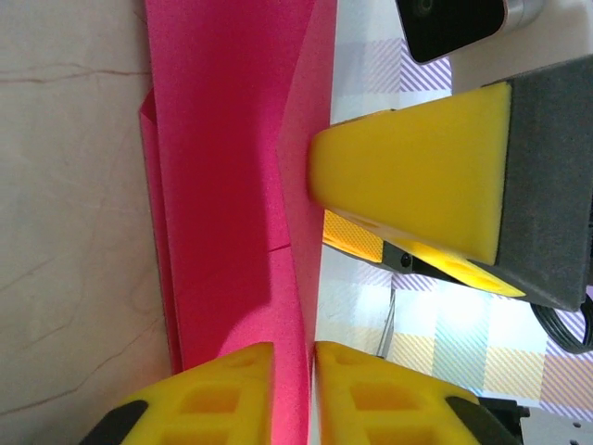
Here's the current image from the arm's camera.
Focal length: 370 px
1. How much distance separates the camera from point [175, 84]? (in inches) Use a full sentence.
From the lens, point [175, 84] is about 3.0 inches away.
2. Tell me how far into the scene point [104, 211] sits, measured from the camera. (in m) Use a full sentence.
Along the camera's viewing axis, point [104, 211] is 0.067 meters out.
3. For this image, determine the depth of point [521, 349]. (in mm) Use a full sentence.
The depth of point [521, 349] is 619 millimeters.
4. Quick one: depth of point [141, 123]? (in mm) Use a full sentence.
Point [141, 123] sits 73 millimeters from the camera.
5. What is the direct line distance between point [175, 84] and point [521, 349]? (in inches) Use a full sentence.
The vector from point [175, 84] to point [521, 349] has a length of 28.7 inches.
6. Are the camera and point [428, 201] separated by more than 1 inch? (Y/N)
Y
